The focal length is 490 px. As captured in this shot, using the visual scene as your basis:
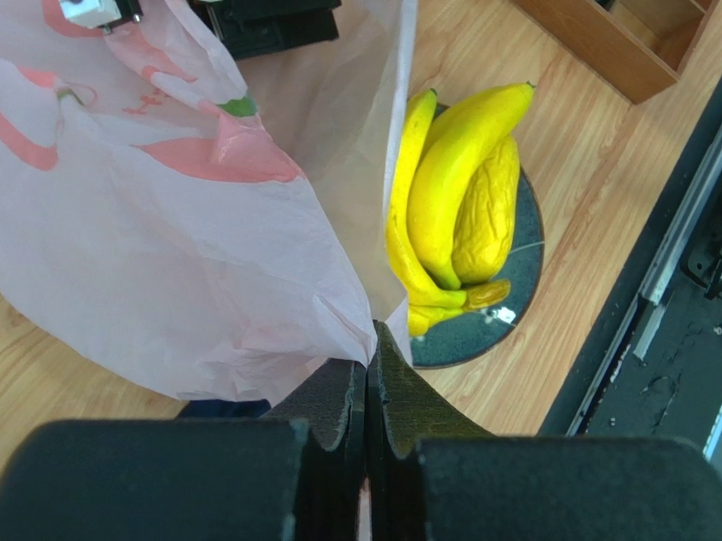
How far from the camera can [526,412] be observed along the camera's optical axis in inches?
15.97

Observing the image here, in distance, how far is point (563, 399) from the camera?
0.42 metres

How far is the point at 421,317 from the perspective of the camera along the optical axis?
0.33 m

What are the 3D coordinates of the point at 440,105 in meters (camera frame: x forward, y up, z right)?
(0.399, 0.135, 0.065)

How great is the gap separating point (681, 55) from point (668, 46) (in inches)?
1.44

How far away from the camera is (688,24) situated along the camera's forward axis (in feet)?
1.54

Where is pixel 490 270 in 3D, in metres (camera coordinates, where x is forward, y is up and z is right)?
(0.365, 0.000, 0.098)

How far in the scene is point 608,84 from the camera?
18.76 inches

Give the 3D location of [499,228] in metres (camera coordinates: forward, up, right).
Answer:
(0.359, 0.031, 0.102)

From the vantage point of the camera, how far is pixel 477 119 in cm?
33.0

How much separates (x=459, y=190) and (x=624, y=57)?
258mm

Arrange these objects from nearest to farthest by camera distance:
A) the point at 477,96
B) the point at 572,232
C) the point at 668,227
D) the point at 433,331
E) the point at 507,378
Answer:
the point at 477,96 < the point at 433,331 < the point at 507,378 < the point at 572,232 < the point at 668,227

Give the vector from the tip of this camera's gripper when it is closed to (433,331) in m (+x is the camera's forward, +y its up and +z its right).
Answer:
(0.228, -0.027, 0.054)

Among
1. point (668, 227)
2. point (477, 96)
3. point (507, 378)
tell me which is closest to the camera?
point (477, 96)

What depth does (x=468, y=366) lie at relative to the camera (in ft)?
1.31

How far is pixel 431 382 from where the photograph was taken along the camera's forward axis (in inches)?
15.26

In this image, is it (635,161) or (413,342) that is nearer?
(413,342)

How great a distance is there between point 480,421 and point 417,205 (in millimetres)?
190

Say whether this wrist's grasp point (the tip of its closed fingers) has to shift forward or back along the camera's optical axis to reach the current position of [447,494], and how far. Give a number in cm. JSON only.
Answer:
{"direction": "back", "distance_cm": 11.6}

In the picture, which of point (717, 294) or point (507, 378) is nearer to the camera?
point (507, 378)

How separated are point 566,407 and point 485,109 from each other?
0.27m

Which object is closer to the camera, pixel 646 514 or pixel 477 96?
pixel 646 514

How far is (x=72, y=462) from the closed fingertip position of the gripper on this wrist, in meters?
0.12

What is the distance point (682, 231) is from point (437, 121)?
0.29 m

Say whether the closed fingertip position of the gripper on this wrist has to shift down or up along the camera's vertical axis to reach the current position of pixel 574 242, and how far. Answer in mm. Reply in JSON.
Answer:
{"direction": "up", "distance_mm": 46}

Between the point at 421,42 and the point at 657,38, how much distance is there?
265 millimetres

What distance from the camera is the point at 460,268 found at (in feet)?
1.21
